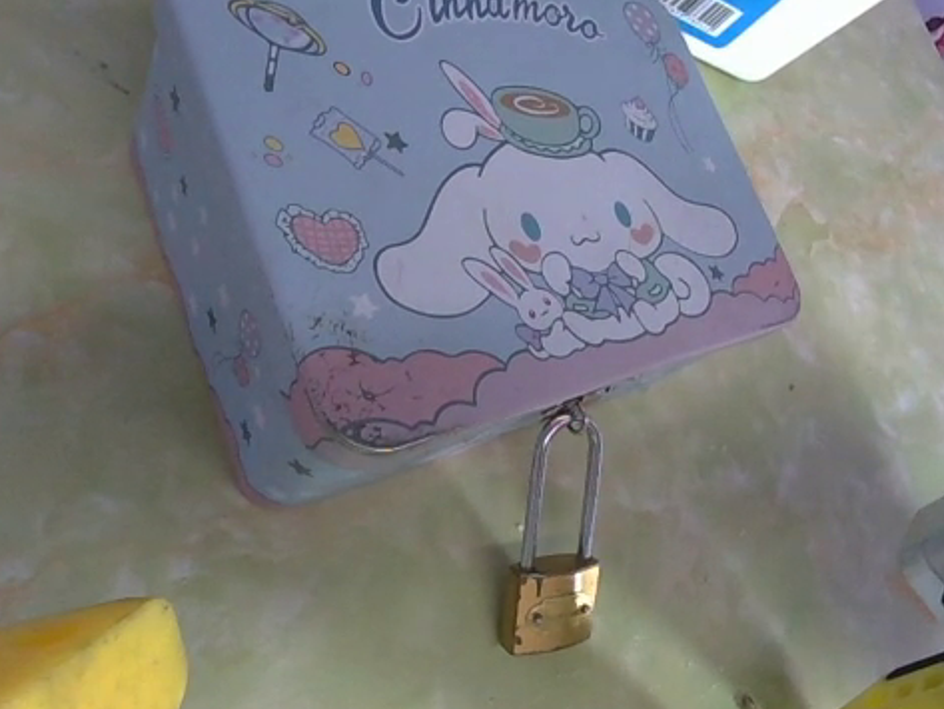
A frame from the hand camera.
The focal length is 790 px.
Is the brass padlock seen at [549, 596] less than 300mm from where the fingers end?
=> yes
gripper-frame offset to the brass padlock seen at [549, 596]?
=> left: 6mm, down: 106mm, forward: 99mm
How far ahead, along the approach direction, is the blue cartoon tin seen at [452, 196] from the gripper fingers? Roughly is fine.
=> 120mm
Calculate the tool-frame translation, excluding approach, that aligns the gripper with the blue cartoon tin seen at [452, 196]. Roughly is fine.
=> left: 31mm, up: 9mm
